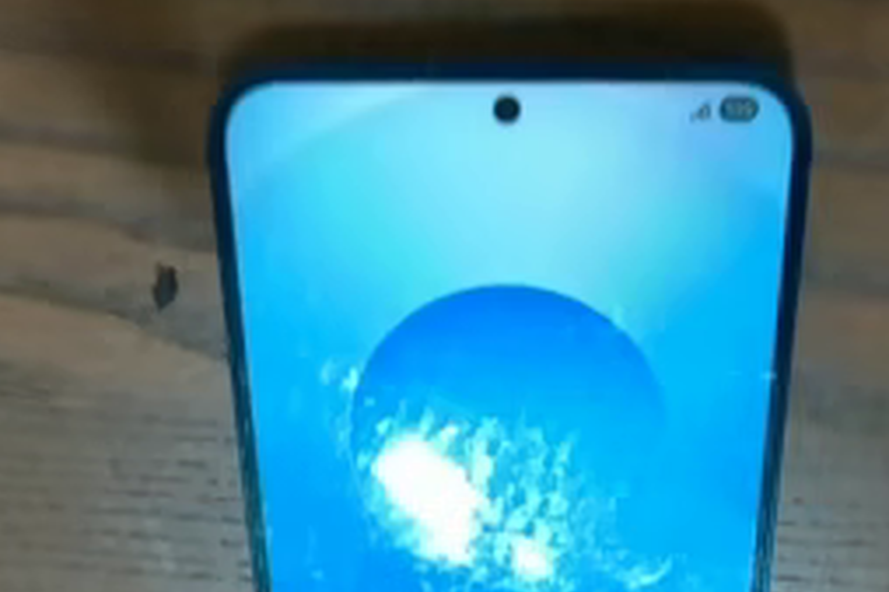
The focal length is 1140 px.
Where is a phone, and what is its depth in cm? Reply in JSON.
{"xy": [509, 232], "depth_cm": 14.8}
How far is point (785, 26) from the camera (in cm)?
14.5
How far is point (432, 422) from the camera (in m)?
0.158
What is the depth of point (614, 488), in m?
0.161
